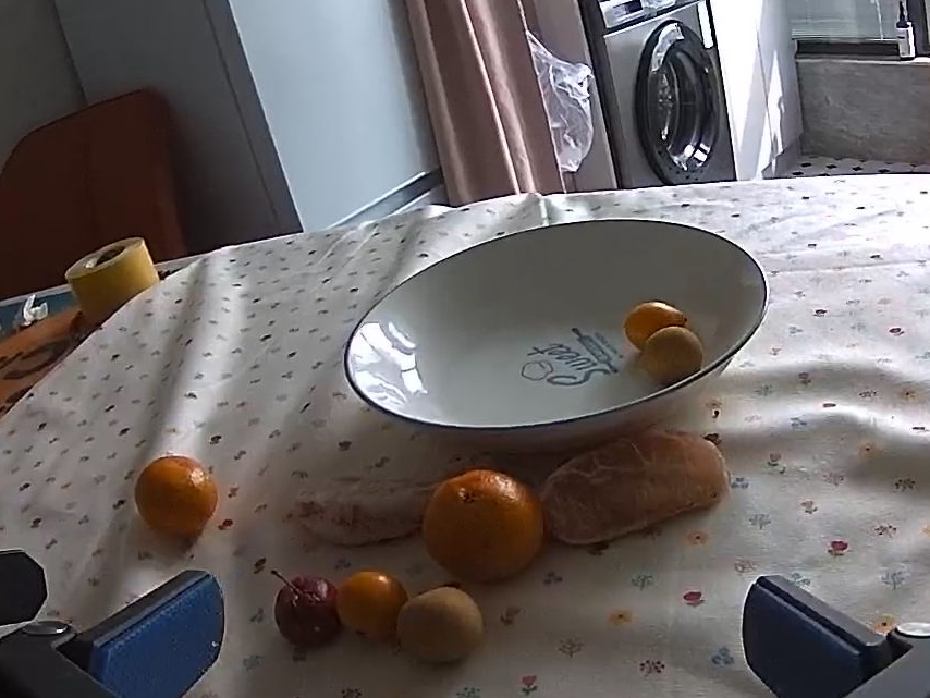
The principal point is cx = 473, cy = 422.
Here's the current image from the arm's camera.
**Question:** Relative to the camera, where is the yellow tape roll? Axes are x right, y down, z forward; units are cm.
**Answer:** (-32.3, -9.3, 65.2)

